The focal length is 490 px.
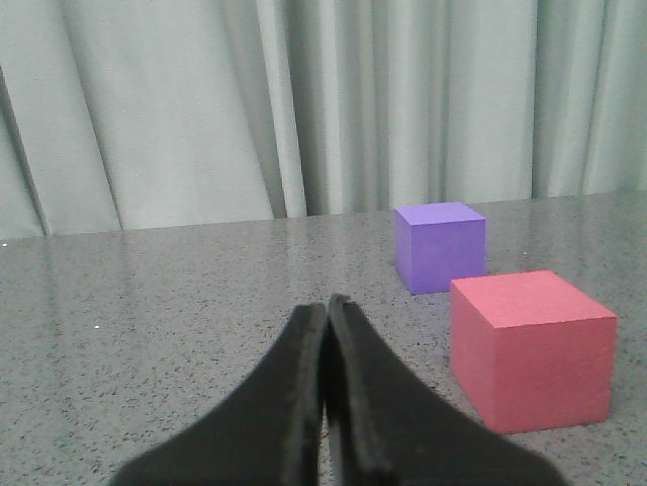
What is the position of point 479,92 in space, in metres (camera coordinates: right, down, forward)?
(0.202, -0.166, 0.648)

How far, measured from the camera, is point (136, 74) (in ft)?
2.017

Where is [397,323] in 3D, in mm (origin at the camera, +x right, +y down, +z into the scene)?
(54, 75, 361)

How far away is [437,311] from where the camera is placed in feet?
1.235

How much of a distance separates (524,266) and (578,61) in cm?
33.6

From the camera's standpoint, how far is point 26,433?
0.270m

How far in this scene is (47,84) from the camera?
59.2 cm

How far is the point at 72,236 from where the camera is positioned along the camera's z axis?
64.4 centimetres

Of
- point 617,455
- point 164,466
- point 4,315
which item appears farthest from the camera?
point 4,315

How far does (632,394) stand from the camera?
269 millimetres

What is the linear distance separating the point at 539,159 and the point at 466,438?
0.693m

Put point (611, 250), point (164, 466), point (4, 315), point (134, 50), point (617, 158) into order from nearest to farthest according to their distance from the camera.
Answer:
point (164, 466), point (4, 315), point (611, 250), point (134, 50), point (617, 158)

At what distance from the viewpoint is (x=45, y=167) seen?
622mm

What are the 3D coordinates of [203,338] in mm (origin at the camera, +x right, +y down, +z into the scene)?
(-87, 85, 359)

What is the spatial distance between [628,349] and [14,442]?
0.358 meters

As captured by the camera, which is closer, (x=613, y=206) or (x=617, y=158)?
(x=613, y=206)

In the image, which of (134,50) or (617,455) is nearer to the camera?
(617,455)

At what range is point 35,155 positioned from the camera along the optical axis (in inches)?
24.23

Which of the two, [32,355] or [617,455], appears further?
[32,355]

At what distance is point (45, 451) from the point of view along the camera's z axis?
0.256 m

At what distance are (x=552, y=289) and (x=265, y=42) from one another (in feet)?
1.548

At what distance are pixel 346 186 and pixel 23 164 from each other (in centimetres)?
41.5

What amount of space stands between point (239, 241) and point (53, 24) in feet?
1.084
